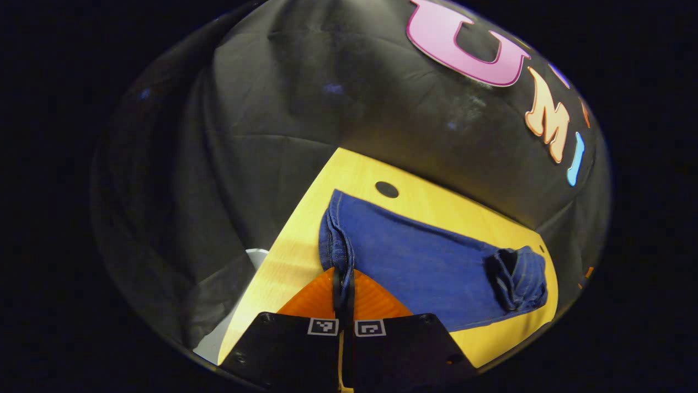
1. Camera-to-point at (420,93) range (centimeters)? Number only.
29.2
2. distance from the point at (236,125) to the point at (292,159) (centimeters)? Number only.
20.9
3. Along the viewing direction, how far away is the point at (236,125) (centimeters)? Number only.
38.7
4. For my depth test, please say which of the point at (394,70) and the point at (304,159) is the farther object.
point at (304,159)
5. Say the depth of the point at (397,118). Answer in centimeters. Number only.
34.9
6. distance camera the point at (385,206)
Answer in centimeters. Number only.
30.6
